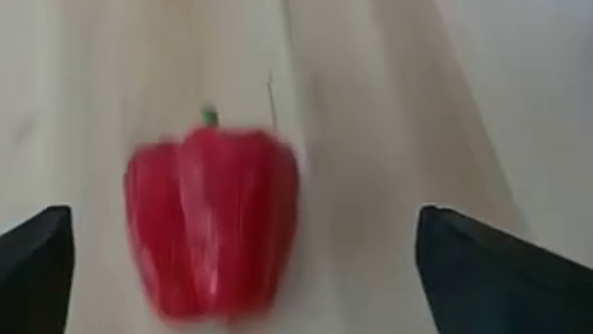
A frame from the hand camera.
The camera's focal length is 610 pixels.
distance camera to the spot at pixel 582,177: 26.1cm
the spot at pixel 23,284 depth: 7.8cm
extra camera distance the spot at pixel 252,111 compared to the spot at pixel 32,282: 21.1cm
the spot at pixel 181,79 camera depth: 30.5cm
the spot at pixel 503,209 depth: 26.1cm
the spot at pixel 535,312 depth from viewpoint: 8.2cm
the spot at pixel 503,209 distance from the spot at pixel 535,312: 18.6cm
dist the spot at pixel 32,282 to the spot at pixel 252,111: 21.6cm
